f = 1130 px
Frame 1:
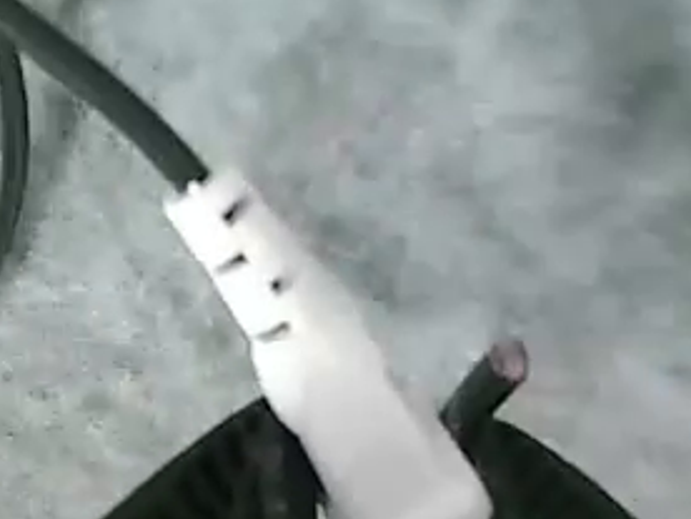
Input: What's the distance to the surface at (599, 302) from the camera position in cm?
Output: approx. 15.8 cm
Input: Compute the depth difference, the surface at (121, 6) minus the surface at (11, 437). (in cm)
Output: approx. -4.9 cm
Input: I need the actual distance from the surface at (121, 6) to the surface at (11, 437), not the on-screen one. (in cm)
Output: approx. 8.4 cm
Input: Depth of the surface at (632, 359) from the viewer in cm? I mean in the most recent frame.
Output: approx. 16.2 cm
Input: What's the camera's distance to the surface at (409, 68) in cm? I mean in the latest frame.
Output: approx. 14.4 cm
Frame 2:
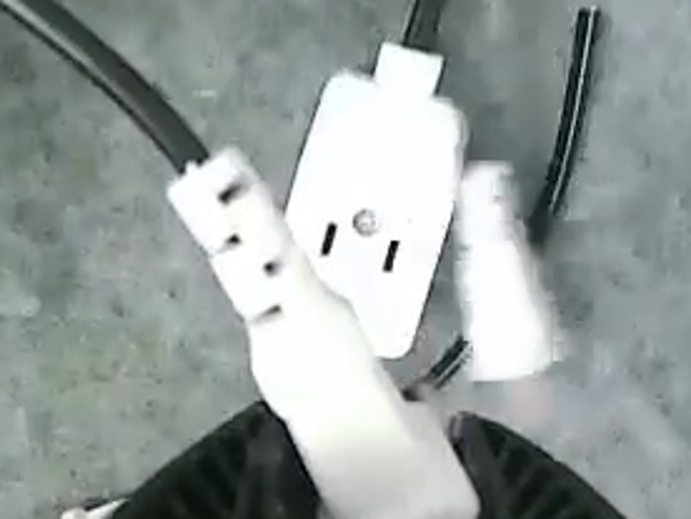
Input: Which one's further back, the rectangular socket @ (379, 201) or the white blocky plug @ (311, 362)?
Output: the rectangular socket
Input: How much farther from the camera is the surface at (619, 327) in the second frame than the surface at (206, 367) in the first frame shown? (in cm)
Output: 5.3 cm
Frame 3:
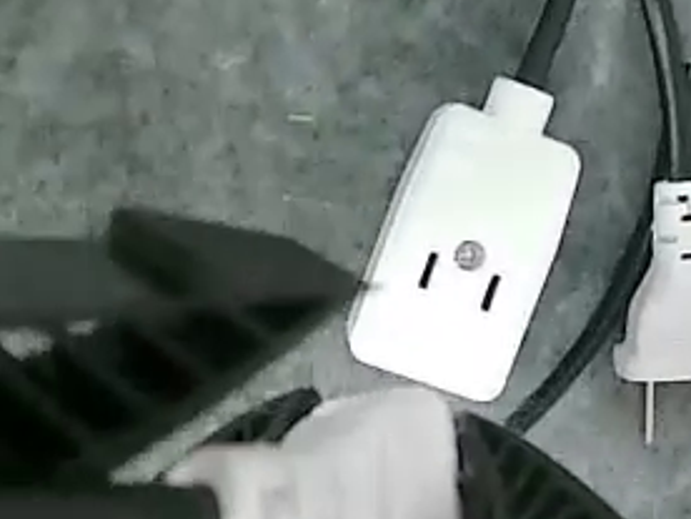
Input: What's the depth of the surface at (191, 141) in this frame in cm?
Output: approx. 21.3 cm
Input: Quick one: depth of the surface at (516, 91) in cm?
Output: approx. 20.1 cm
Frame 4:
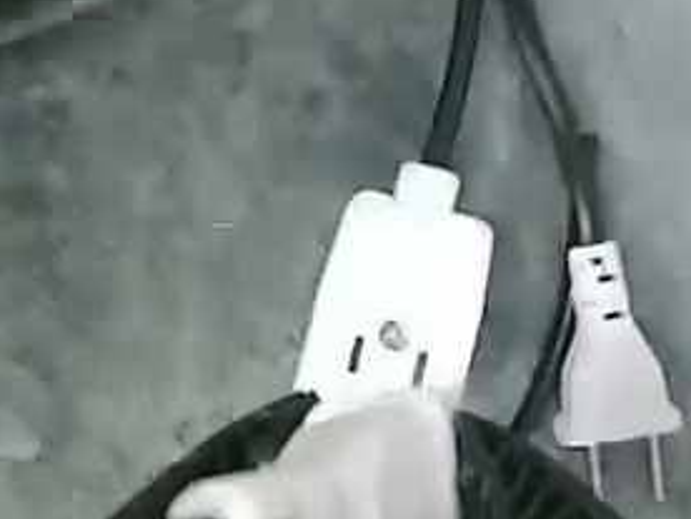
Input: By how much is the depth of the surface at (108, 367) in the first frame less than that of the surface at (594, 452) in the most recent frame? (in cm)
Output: 3.7 cm
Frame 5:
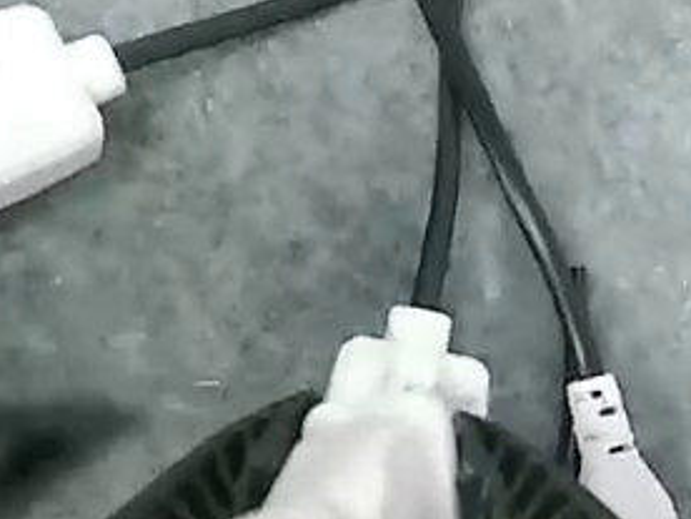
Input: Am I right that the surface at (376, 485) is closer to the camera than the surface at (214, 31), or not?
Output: yes
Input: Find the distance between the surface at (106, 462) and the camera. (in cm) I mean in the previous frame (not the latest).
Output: approx. 21.8 cm
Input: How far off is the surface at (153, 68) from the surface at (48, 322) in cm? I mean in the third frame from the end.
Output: approx. 14.4 cm
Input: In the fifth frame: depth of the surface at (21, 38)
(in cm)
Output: approx. 20.3 cm
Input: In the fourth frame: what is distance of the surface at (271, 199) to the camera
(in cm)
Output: approx. 22.2 cm
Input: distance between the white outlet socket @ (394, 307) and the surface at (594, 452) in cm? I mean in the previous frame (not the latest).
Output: approx. 5.3 cm
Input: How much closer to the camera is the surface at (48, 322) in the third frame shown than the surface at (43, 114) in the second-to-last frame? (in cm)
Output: 14.5 cm
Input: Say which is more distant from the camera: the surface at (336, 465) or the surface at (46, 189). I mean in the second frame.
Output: the surface at (46, 189)
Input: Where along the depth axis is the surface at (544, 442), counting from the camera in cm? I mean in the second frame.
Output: approx. 23.9 cm
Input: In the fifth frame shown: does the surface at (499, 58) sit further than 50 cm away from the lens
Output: no
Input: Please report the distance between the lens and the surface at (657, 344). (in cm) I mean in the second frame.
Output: approx. 23.3 cm
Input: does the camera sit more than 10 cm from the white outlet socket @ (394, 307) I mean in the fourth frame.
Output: yes
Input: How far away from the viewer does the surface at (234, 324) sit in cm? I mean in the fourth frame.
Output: approx. 22.0 cm
